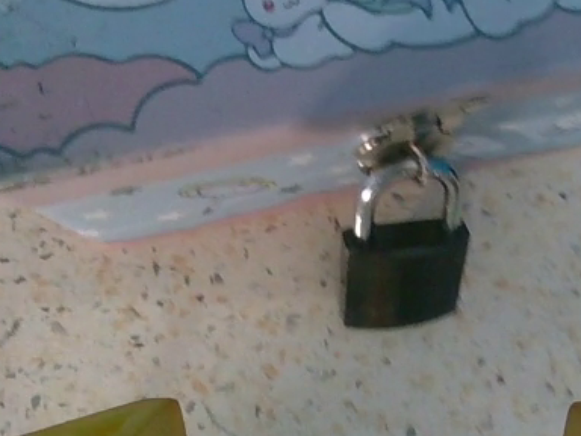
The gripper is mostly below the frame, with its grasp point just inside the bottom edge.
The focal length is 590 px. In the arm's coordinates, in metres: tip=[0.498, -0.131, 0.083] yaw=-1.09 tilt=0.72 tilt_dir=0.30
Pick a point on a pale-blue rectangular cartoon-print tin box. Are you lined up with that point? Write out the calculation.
Pale-blue rectangular cartoon-print tin box: pixel (144, 44)
Spot straight below the gripper: (334, 401)
Offset right in the picture ≈ -0.039 m
Offset up in the picture ≈ 0.062 m
Picture right, in the arm's axes = (cos(yaw), sin(yaw)) = (cos(-1.09), sin(-1.09)) = (0.462, -0.887)
Picture up, in the arm's axes = (-sin(yaw), cos(yaw)) = (0.887, 0.462)
Move = offset right × picture right + offset up × picture up = -0.039 × (0.462, -0.887) + 0.062 × (0.887, 0.462) = (0.037, 0.063) m
New position = tip + move = (0.498, -0.131) + (0.037, 0.063) = (0.535, -0.068) m
Distance to move = √(0.037² + 0.063²) = 0.073 m
Lined up (within 0.02 m)? 0.073 ≥ 0.02, so no
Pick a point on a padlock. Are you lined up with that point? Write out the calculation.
Padlock: pixel (403, 267)
Spot straight below the gripper: (334, 401)
Offset right in the picture ≈ 0.015 m
Offset up in the picture ≈ 0.033 m
Picture right, in the arm's axes = (cos(yaw), sin(yaw)) = (cos(-1.09), sin(-1.09)) = (0.462, -0.887)
Picture up, in the arm's axes = (-sin(yaw), cos(yaw)) = (0.887, 0.462)
Move = offset right × picture right + offset up × picture up = 0.015 × (0.462, -0.887) + 0.033 × (0.887, 0.462) = (0.036, 0.002) m
New position = tip + move = (0.498, -0.131) + (0.036, 0.002) = (0.534, -0.129) m
Distance to move = √(0.036² + 0.002²) = 0.036 m
Lined up (within 0.02 m)? 0.036 ≥ 0.02, so no
